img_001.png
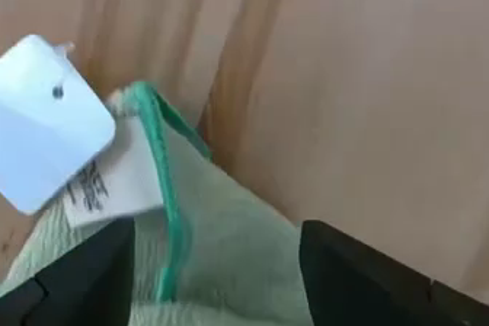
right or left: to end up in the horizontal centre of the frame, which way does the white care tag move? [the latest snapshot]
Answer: right
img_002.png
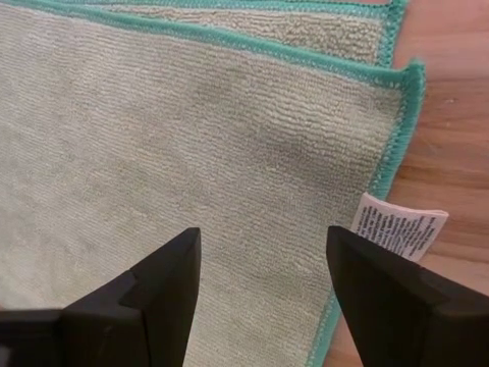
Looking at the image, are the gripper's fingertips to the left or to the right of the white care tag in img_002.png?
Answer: left
